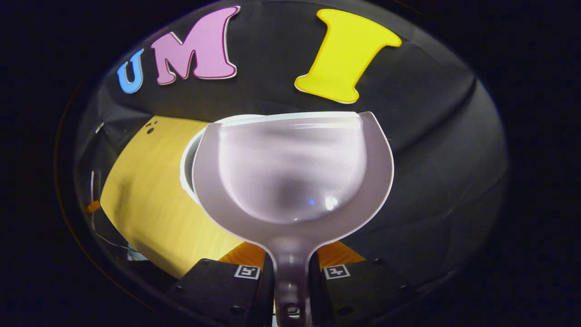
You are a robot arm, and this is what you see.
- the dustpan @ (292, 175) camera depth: 0.152 meters.
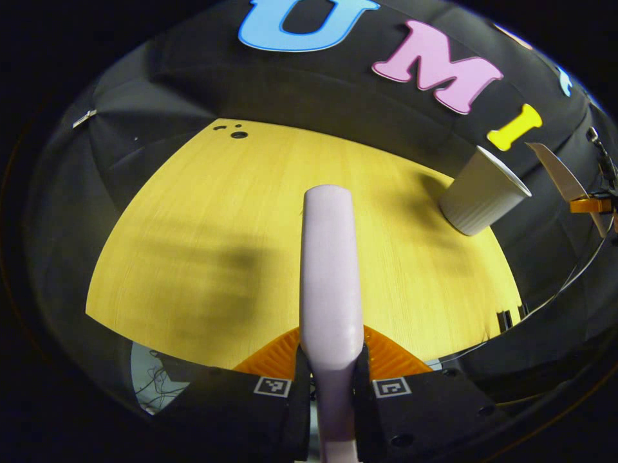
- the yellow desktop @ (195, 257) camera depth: 0.287 meters.
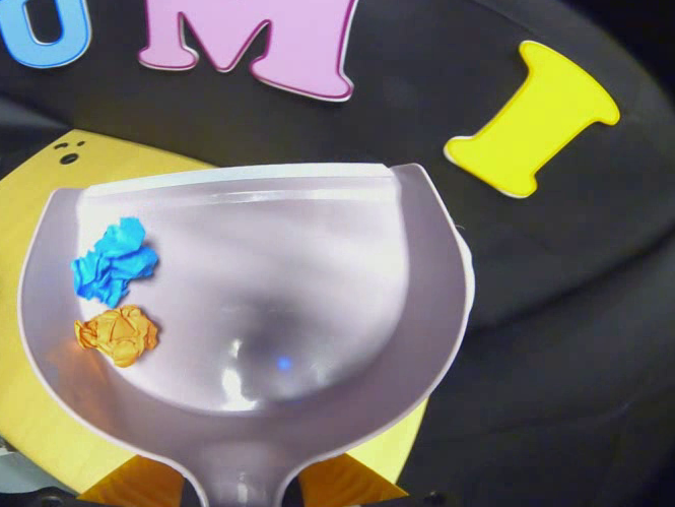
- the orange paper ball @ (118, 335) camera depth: 0.123 meters.
